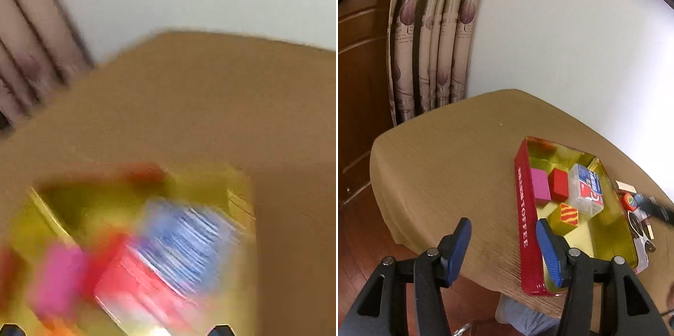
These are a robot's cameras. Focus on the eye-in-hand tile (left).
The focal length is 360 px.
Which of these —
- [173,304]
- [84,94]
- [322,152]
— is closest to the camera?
[173,304]

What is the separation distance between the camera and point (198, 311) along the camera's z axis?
17.6cm

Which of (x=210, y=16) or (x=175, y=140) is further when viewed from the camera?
(x=210, y=16)

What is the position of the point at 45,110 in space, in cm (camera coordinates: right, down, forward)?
(-17.9, -9.1, 50.3)

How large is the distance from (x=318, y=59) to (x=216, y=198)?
0.917 ft

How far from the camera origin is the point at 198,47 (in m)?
0.51

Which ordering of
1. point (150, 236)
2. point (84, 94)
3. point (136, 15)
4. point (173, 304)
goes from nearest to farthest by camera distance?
point (173, 304), point (150, 236), point (84, 94), point (136, 15)

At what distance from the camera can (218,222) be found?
215mm

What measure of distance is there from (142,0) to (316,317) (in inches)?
24.09

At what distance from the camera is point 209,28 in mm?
560

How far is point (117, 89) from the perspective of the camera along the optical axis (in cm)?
47.2

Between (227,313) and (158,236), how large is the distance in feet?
0.21

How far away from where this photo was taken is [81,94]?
502mm

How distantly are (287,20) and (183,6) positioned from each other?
19.5 centimetres

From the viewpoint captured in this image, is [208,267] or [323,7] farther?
[323,7]

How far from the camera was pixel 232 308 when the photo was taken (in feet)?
0.65

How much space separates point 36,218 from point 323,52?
38.6cm

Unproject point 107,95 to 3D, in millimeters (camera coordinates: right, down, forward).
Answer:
(-79, -99, 466)

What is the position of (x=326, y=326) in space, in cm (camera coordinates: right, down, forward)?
(9.3, 8.4, 17.2)

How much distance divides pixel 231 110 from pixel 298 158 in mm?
101

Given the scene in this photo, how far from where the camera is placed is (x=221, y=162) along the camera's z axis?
0.30 m

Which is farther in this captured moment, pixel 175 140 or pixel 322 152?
pixel 175 140

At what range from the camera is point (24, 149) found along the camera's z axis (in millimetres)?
430
